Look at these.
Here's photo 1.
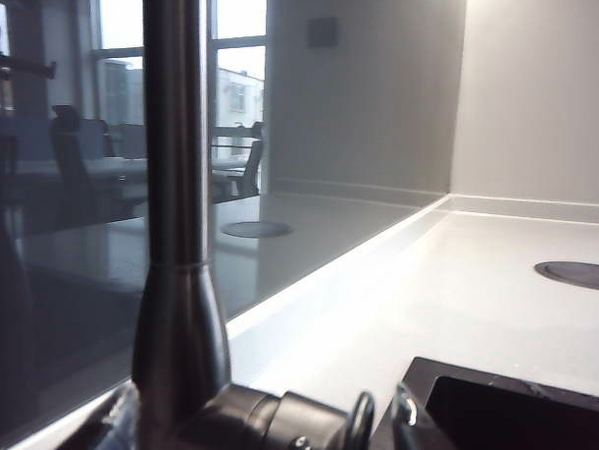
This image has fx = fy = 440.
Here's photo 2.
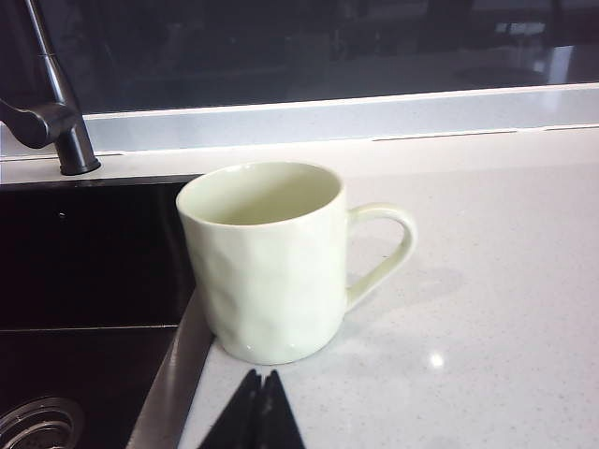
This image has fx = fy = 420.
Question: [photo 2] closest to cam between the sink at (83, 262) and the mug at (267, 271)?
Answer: The mug, by the look of it.

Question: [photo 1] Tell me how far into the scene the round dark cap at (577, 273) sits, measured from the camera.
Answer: About 698 mm from the camera.

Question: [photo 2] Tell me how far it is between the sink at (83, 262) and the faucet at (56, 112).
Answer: My estimate is 178 mm.

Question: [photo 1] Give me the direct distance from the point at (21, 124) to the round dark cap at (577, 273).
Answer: I'd say 759 mm.

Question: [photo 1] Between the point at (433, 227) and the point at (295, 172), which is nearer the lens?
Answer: The point at (295, 172), I think.

